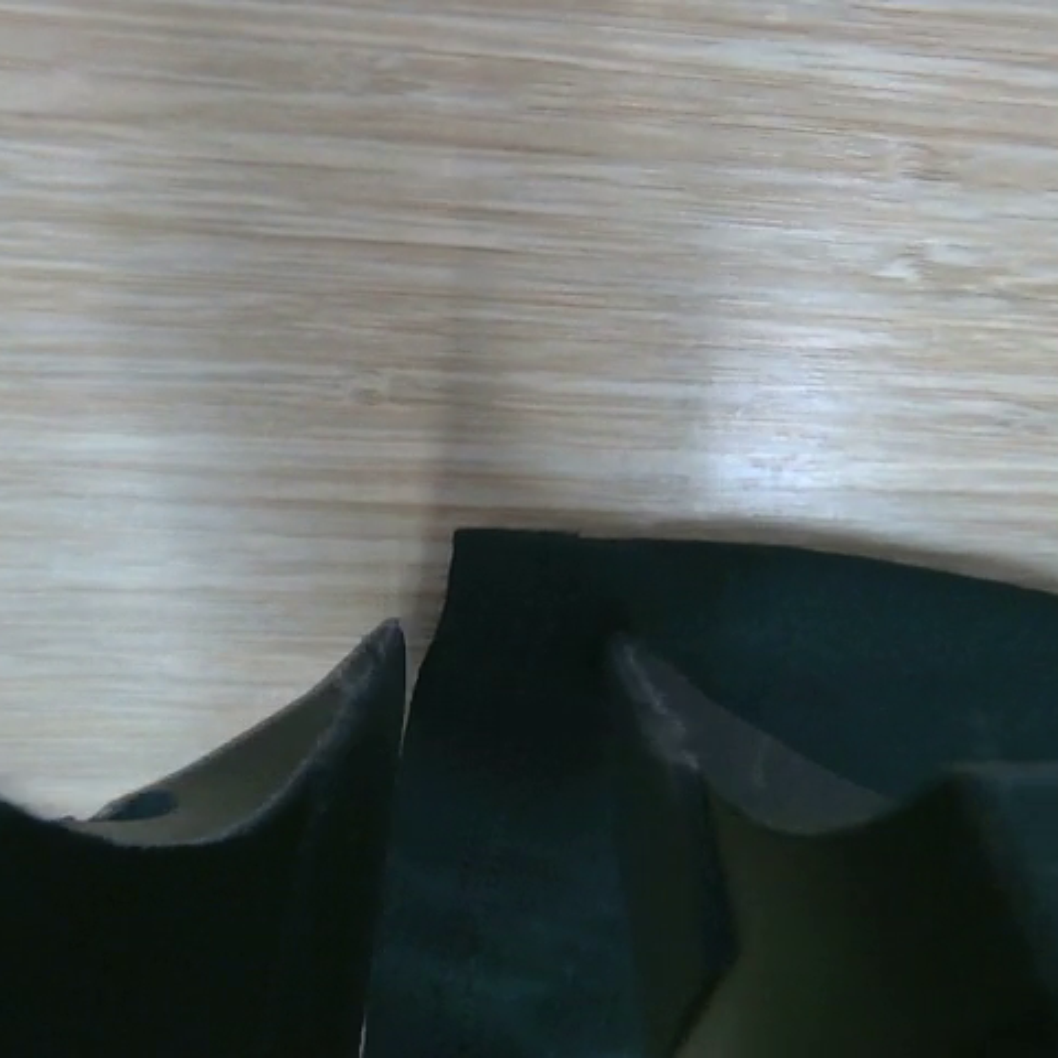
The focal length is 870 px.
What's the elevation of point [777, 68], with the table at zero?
0.0 cm
